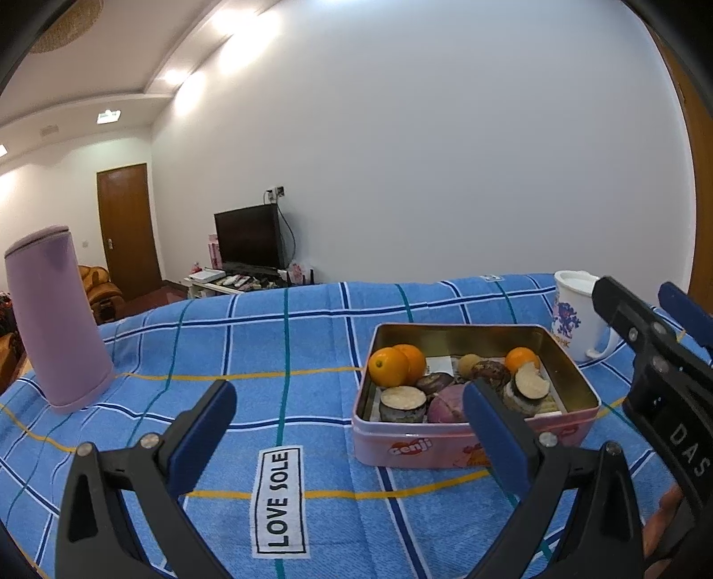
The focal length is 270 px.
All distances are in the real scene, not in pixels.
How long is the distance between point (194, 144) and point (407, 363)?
3124mm

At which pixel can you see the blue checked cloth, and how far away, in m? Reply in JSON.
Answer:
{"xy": [285, 356], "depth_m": 0.312}

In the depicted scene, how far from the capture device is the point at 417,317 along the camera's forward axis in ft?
1.113

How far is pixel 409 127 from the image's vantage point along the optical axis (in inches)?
44.06

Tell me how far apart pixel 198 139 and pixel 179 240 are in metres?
1.363

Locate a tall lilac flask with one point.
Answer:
[57,316]

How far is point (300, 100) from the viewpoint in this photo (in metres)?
1.378

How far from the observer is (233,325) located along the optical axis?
1.090ft

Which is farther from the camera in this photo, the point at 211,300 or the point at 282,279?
the point at 282,279

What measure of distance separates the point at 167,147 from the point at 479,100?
3.691 metres

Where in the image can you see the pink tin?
[473,446]

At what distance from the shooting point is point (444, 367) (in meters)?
0.284

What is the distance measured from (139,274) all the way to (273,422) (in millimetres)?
4489

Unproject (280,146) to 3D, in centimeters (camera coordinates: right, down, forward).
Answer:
(-47.2, -107.8, 159.5)

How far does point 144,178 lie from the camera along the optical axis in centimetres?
305.4

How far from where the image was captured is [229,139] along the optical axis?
6.094 ft

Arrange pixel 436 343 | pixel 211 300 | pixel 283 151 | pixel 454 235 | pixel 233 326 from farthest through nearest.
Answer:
pixel 283 151 → pixel 454 235 → pixel 211 300 → pixel 233 326 → pixel 436 343

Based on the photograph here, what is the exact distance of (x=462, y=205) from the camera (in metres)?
1.127

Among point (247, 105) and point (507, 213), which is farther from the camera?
point (247, 105)

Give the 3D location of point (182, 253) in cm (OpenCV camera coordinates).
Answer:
(-215.3, -66.2, 299.6)
